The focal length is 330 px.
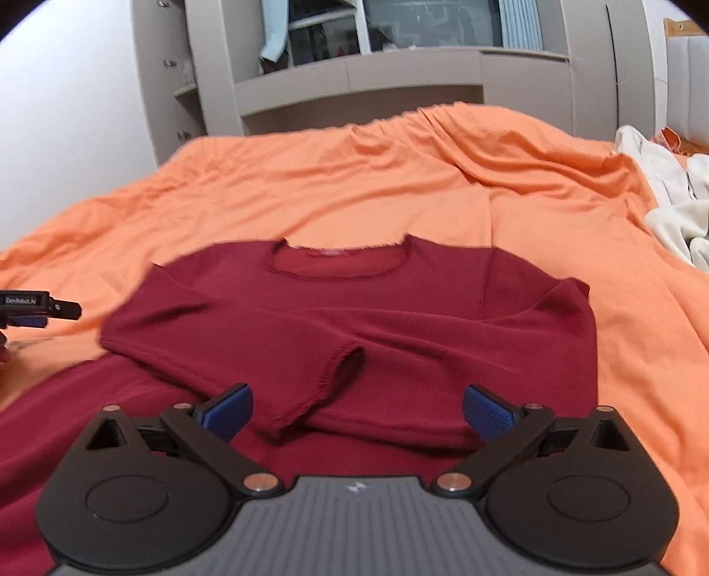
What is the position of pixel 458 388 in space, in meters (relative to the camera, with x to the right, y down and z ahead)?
(0.062, 0.049, 0.192)

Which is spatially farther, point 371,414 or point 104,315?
point 104,315

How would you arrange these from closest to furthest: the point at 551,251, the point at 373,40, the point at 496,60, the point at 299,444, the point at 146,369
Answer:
the point at 299,444
the point at 146,369
the point at 551,251
the point at 496,60
the point at 373,40

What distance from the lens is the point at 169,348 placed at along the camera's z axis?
10.63 inches

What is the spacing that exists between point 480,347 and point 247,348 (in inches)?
6.99

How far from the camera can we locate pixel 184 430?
0.237 ft

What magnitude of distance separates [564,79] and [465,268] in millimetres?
1593

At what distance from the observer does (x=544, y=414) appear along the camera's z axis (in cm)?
8.1

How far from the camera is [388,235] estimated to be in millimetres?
424

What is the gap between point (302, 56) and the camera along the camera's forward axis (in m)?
1.870

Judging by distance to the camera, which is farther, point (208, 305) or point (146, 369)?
point (208, 305)

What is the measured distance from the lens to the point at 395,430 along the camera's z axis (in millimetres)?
172

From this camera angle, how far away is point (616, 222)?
35.3 centimetres

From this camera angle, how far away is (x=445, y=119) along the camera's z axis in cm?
66.3

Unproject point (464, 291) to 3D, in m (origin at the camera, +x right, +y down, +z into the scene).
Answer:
(0.096, -0.016, 0.287)

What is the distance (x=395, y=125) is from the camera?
74.2 cm

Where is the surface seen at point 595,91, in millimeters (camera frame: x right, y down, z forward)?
(1175, -1083, 1030)

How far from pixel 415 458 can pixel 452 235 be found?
0.303 metres

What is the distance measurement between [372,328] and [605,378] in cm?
19.2

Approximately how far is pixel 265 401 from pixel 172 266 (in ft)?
1.098

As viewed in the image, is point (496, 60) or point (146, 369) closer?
point (146, 369)

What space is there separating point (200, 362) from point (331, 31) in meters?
2.581

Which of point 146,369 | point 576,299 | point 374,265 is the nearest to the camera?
point 576,299
